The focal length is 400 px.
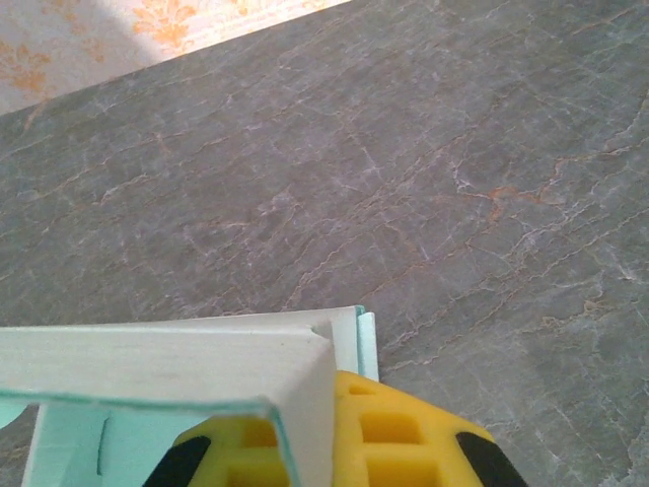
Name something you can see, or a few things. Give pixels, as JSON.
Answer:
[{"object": "box", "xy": [172, 365]}]

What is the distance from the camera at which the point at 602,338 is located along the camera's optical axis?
0.197 meters

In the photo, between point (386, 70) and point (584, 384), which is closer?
point (584, 384)

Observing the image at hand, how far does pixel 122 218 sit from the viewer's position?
0.293 m

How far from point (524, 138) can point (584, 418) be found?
0.571 feet

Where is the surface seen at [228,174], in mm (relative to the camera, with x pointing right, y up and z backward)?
(-75, 50, -297)

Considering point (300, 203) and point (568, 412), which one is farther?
point (300, 203)

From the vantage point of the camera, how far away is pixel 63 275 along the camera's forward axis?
0.904 ft

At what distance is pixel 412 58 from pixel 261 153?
0.150 meters

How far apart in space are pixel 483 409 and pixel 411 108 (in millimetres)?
212

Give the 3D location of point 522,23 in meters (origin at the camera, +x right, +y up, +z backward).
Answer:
(0.161, 0.180, -0.326)

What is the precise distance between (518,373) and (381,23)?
1.025 feet

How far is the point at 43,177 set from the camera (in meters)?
0.332

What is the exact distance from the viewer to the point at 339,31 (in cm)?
36.3

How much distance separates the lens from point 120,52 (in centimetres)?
37.2

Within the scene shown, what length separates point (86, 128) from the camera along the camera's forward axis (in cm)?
35.6

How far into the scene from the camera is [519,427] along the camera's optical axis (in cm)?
18.4

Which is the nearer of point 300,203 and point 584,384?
point 584,384
